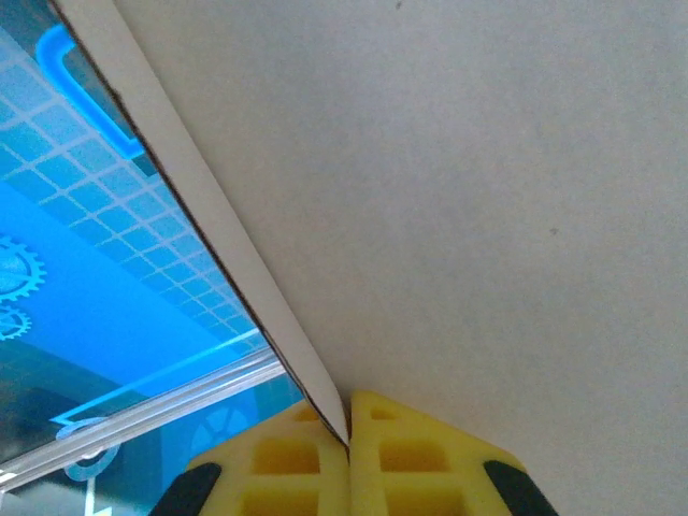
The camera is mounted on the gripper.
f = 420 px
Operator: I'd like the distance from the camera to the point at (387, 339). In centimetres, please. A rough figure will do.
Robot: Around 9 cm.
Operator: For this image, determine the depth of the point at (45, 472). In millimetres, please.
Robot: Around 778 mm.
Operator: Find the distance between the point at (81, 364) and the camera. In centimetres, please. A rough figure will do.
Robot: Around 64 cm.
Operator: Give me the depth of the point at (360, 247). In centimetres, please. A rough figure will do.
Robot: Around 8 cm.
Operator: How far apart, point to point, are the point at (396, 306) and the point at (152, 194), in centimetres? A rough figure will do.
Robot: Around 43 cm.
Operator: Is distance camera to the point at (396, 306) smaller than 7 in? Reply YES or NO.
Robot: YES.
